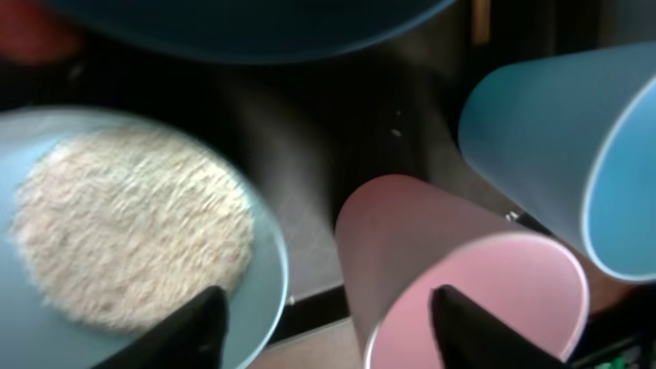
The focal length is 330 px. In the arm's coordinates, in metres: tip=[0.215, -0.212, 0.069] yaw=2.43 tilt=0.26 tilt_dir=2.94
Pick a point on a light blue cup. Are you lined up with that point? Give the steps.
Light blue cup: pixel (559, 117)
Spot straight below the gripper: (293, 205)
Offset right in the image ≈ 0.075 m
Offset up in the image ≈ 0.050 m
Image right, in the arm's axes = (cos(yaw), sin(yaw)) = (cos(2.43), sin(2.43)) = (-0.757, 0.653)
Image up, in the arm's axes = (-sin(yaw), cos(yaw)) = (-0.653, -0.757)
Move = offset right × image right + offset up × image up = 0.075 × (-0.757, 0.653) + 0.050 × (-0.653, -0.757) = (-0.089, 0.011) m
Goal = tip + move = (0.215, -0.212) + (-0.089, 0.011) = (0.126, -0.201) m
Distance to move = √((-0.089)² + 0.011²) = 0.090 m
Lined up (within 0.02 m)? 0.090 ≥ 0.02, so no
